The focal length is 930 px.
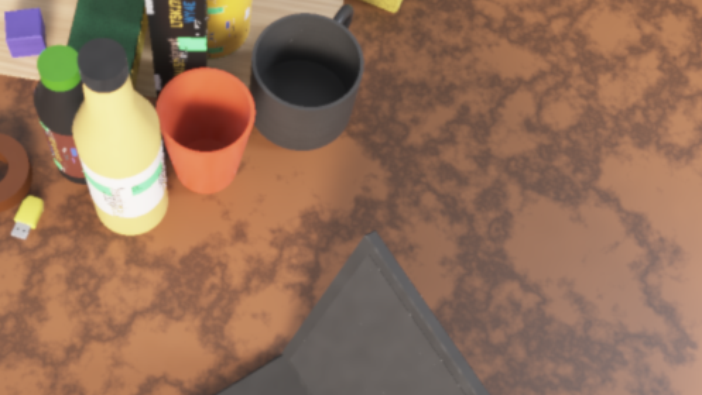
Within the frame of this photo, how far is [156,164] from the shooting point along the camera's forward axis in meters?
0.67

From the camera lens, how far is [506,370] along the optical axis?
0.76 metres

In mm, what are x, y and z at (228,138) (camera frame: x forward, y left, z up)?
(781, 103, 49)

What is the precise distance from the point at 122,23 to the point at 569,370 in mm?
467

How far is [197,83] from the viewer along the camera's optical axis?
0.72 meters

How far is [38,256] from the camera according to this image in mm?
738

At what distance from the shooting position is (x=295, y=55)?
0.82 meters

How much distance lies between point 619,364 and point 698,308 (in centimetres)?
8.8

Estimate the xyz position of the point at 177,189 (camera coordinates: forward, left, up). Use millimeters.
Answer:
(776, 146, 6)

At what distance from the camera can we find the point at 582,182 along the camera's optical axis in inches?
32.68

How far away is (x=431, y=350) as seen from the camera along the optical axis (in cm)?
53.4

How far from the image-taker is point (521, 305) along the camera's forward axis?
0.78 metres

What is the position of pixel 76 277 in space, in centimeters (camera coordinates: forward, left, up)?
(73.6, 22.0, -6.4)

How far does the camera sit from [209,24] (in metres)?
0.77
